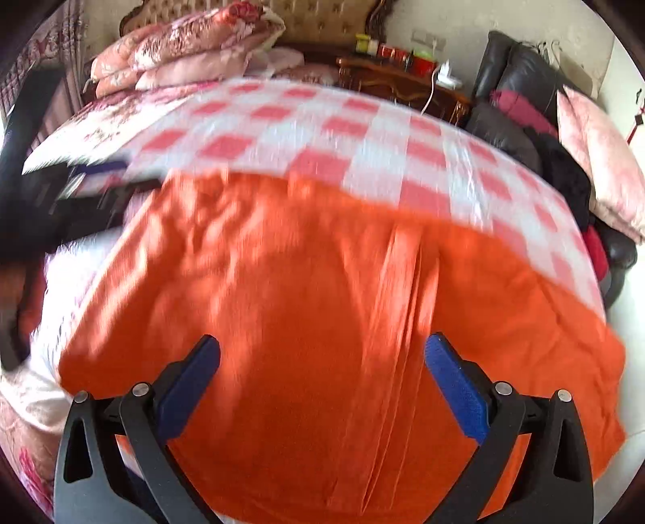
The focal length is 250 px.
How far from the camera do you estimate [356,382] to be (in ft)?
0.416

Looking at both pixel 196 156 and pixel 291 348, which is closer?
pixel 291 348

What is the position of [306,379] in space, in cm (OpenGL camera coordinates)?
(-1.0, -6.2, -12.6)

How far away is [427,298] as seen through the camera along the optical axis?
0.487ft

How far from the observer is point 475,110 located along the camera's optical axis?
0.677 m

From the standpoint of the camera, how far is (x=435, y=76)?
773mm

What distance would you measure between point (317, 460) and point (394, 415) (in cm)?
5.0

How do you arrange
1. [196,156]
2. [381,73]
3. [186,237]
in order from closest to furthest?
[186,237], [196,156], [381,73]

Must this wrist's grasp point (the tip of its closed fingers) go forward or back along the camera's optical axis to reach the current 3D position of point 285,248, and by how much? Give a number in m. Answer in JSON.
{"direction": "forward", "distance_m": 0.036}

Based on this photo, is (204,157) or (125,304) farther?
(204,157)

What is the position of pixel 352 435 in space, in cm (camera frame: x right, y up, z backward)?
(1.5, -9.1, -11.1)

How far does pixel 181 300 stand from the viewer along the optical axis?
0.467 feet

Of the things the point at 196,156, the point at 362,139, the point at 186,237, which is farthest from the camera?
the point at 362,139

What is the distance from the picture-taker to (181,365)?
76 millimetres

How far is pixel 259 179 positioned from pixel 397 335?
15.6cm

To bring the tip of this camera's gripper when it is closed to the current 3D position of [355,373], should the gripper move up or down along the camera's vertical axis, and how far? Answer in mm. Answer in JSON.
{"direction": "down", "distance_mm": 24}

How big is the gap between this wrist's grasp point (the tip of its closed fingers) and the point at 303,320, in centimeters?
2.0

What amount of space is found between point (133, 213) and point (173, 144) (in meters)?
0.122

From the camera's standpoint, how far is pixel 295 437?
108 millimetres

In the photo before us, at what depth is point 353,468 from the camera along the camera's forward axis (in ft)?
0.327

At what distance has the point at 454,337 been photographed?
0.142 m

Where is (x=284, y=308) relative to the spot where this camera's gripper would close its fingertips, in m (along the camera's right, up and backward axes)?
(-0.025, 0.011, -0.016)

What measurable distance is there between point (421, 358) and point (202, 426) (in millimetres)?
134

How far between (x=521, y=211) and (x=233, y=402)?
0.383m

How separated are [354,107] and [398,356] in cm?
37.5

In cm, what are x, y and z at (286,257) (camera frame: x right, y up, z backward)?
(-2.5, 0.6, -16.2)

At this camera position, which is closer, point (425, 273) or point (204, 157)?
point (425, 273)
